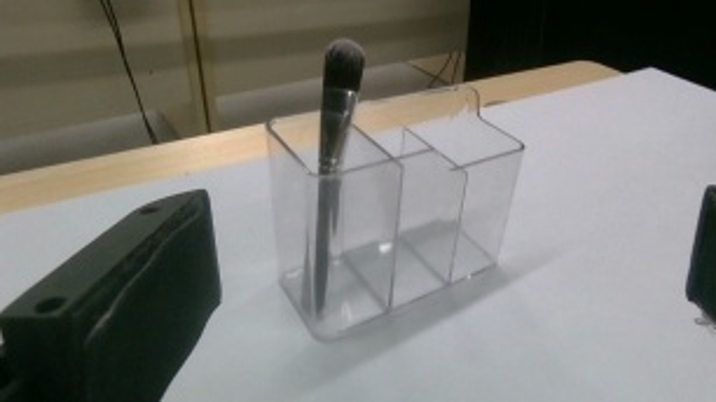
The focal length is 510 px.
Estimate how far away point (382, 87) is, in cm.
205.5
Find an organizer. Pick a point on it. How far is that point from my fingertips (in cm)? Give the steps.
Where the fingertips would meet: at (449, 204), depth ≈ 11.2 cm
Organizer: at (410, 209), depth ≈ 24.5 cm
Ahead = object depth - fingertip depth = 24.5 - 11.2 = 13.3 cm
Right of the fingertips ≈ -0.6 cm
Down from the fingertips ≈ 1.0 cm
Total distance = √(ahead² + right² + down²) = √(13.3² + (-0.6)² + 1.0²) = 13.4 cm
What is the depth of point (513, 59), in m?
1.590
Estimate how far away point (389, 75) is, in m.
2.056
